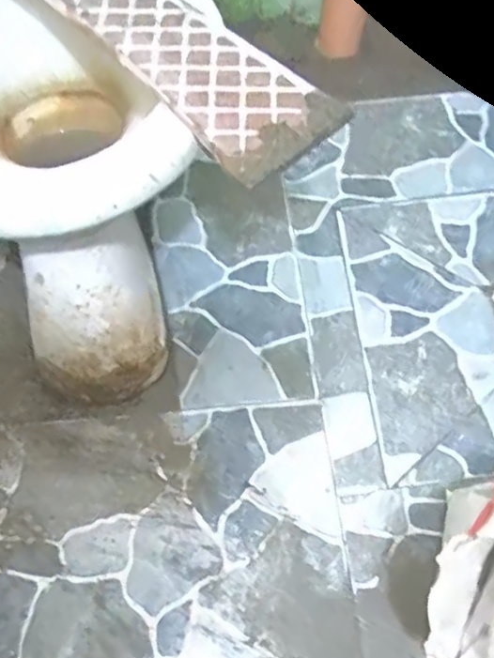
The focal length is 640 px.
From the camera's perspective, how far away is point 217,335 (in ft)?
2.291

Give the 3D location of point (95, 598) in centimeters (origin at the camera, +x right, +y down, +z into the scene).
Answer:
(-13.8, 24.5, 55.7)

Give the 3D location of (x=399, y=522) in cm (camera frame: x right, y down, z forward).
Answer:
(14.7, 18.6, 60.9)

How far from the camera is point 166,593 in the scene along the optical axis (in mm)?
565

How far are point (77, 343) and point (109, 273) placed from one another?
7.6cm

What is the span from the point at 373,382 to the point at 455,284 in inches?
6.49

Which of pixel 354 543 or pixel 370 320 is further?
pixel 370 320

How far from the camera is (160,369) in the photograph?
0.671m

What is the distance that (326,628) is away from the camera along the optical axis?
56.6 centimetres

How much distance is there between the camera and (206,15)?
533 mm

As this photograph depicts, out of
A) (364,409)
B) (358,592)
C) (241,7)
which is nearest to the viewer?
(358,592)

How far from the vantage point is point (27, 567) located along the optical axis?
57.1 centimetres

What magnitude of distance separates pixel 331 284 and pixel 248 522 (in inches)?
11.27

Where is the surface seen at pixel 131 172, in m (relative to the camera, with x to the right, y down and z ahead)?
(-0.082, -0.110, 0.463)

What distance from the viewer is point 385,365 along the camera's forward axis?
0.689m

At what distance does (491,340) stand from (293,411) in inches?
9.36

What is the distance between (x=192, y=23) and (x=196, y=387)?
332 millimetres

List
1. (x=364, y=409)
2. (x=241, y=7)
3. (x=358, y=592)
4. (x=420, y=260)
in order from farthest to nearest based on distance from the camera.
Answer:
(x=241, y=7) → (x=420, y=260) → (x=364, y=409) → (x=358, y=592)

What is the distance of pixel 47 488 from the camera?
607 millimetres

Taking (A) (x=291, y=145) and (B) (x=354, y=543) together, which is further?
(B) (x=354, y=543)

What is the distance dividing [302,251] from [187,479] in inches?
11.80

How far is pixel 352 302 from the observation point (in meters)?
0.725

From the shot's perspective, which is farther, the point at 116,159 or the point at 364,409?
the point at 364,409
